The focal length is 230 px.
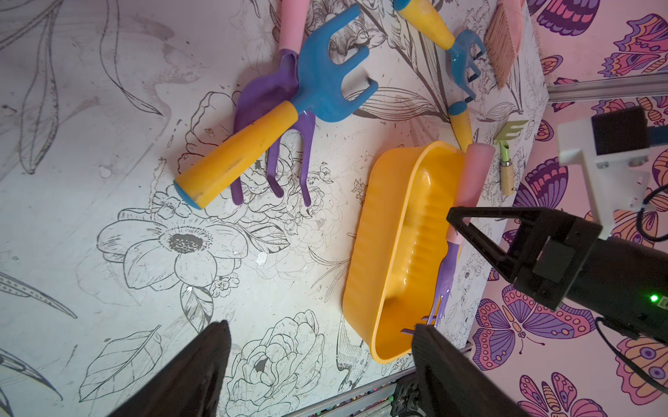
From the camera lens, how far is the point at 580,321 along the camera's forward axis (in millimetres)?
540

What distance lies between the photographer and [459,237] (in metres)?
0.250

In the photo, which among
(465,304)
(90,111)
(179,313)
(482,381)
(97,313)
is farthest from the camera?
(465,304)

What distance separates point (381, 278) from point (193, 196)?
18.7 centimetres

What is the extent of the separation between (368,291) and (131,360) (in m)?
0.211

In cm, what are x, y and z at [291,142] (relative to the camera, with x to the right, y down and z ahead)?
(-3.0, -5.4, 21.8)

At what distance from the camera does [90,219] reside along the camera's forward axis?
146 millimetres

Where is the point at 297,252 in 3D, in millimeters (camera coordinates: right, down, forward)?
(-27, 46, 245)

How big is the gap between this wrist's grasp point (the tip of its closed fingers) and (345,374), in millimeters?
306

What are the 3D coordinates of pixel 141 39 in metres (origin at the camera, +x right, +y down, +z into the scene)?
(-0.111, -0.095, 0.143)

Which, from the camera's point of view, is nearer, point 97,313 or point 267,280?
point 97,313

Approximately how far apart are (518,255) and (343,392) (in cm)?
29.8

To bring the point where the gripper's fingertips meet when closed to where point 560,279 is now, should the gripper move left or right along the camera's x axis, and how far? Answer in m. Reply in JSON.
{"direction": "right", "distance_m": 0.167}

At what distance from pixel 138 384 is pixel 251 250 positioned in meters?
0.125

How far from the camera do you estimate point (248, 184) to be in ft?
0.662

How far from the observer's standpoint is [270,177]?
208mm

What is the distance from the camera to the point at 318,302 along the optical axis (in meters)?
0.278

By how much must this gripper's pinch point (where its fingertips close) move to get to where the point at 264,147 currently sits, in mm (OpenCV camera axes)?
(-45, -91, 84)

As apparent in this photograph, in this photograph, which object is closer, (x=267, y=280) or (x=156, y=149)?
(x=156, y=149)

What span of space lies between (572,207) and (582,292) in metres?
0.628

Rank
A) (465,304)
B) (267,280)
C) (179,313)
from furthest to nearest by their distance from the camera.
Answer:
(465,304) > (267,280) > (179,313)

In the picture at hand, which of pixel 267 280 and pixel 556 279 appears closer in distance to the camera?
pixel 556 279

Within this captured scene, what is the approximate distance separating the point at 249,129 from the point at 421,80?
0.247m

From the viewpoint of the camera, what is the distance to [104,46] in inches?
5.30

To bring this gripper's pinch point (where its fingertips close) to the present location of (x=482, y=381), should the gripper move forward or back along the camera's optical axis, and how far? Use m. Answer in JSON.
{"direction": "back", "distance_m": 0.031}

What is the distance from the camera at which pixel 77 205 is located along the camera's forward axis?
5.57 inches

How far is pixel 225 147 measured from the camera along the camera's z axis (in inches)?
6.47
